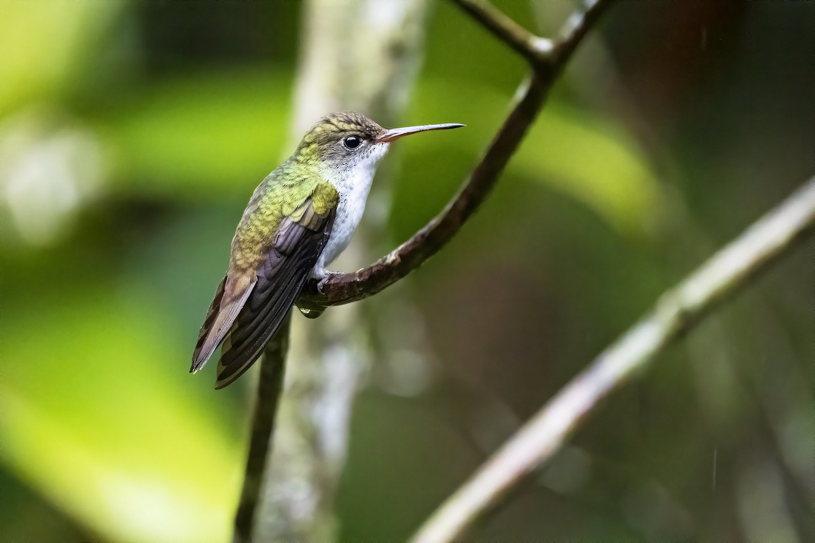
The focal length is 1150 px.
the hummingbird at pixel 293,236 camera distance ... 260 millimeters
